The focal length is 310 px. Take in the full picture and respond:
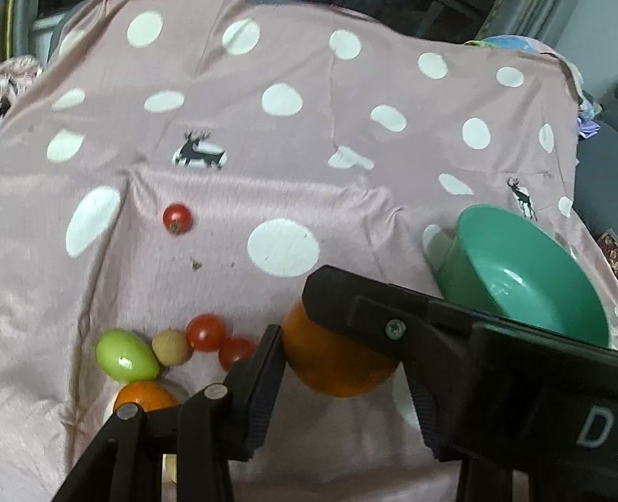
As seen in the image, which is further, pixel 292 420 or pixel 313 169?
pixel 313 169

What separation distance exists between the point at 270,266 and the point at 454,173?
1.320 ft

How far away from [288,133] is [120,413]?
1.388 feet

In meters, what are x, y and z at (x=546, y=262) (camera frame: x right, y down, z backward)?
(0.282, 0.013, -0.293)

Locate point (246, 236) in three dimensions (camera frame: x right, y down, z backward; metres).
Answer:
(-0.058, -0.013, -0.288)

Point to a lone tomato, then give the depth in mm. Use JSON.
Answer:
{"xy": [177, 218], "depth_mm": 256}

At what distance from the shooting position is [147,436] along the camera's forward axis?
63mm

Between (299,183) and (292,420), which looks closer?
(292,420)

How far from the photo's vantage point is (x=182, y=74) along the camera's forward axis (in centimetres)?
45.6

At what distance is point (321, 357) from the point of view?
0.097 meters

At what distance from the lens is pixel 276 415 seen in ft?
0.594

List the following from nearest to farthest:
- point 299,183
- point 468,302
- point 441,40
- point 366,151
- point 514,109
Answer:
point 468,302, point 299,183, point 366,151, point 514,109, point 441,40

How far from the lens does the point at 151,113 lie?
39.9cm

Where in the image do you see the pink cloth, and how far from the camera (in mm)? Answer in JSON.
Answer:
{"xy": [296, 126], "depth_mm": 445}

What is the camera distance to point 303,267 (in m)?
0.277

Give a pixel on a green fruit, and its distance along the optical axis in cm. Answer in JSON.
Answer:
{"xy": [125, 355], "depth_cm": 15.6}

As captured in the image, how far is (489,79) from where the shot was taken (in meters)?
0.536

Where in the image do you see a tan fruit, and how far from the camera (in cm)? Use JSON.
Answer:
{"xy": [170, 346], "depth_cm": 17.6}

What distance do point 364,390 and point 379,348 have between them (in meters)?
0.031

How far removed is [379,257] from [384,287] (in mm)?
220

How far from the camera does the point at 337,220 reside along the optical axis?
326mm

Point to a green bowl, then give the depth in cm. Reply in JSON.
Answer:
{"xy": [524, 273], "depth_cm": 31.2}
